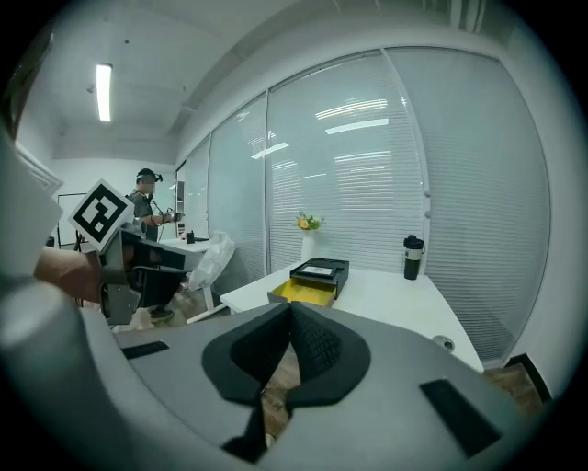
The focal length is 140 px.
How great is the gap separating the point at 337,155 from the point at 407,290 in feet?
2.707

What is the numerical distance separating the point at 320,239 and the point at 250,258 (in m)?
0.741

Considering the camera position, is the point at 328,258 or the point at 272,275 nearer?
the point at 272,275

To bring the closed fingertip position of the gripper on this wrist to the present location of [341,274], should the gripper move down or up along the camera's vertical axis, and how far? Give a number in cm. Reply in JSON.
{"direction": "down", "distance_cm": 11.3}

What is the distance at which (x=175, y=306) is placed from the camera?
1316mm

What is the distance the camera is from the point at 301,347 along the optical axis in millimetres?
79

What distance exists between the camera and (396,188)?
2.091 feet

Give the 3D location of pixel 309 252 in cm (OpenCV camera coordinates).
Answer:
(8.8, 11.4, 80.4)

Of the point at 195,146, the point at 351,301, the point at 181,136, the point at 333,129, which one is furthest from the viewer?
the point at 181,136

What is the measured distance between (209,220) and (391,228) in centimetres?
196.3

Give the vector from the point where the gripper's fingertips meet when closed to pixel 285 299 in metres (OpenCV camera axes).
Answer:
(-0.021, 0.152, 0.299)

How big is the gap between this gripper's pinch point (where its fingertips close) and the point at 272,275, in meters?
0.634

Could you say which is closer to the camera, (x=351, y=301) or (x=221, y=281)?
(x=351, y=301)

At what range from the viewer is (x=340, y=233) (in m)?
0.830

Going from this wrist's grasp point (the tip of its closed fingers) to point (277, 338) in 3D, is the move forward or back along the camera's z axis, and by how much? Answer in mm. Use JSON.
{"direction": "back", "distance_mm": 28}

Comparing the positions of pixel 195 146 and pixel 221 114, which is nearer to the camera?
pixel 221 114

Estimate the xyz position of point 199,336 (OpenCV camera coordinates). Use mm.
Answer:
(-44, 48, 48)

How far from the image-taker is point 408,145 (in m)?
0.567

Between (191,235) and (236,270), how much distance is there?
2.166 feet

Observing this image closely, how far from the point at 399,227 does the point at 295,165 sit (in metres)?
0.796

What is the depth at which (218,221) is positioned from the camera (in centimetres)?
157.3

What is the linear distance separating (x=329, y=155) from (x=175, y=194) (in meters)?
3.794

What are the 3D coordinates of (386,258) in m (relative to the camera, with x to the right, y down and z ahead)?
(0.518, 0.140, 0.690)

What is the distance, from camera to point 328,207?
859mm

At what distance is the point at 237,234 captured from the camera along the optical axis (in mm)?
1376

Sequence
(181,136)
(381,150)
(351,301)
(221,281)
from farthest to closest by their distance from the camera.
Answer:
(181,136), (221,281), (381,150), (351,301)

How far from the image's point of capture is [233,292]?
1.716 feet
